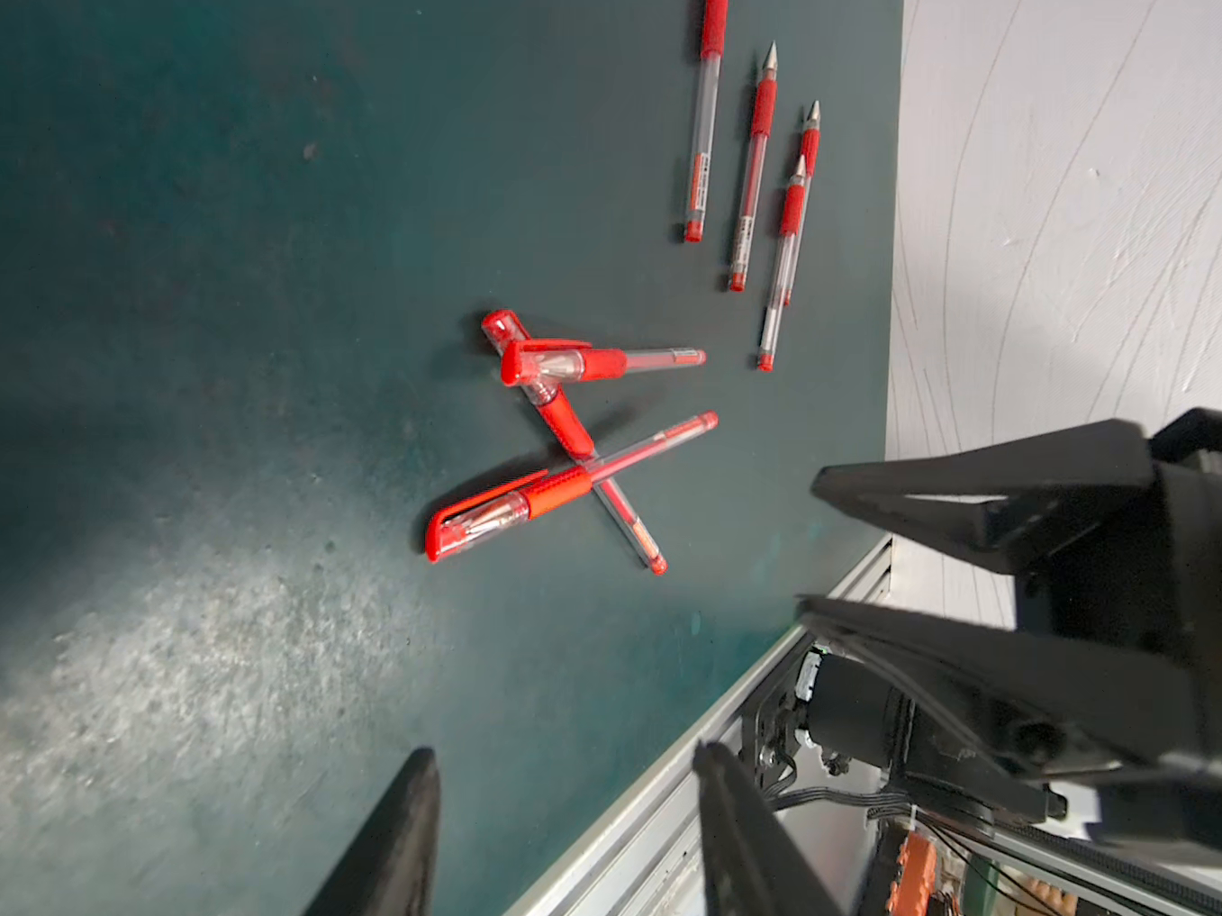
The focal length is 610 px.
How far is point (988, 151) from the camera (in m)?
0.595
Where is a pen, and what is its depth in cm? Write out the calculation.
Position in the image: (765, 84)
Edge pixels: (738, 291), (773, 45)
Size in the image = √((773 − 738)² + (291 − 45)²) = 248 px
Real size ≈ 13.7 cm
Depth = focal length × real size / size in the image = 610 × 13.7 / 248 = 33.7 cm
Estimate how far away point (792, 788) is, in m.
0.434
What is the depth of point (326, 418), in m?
0.157
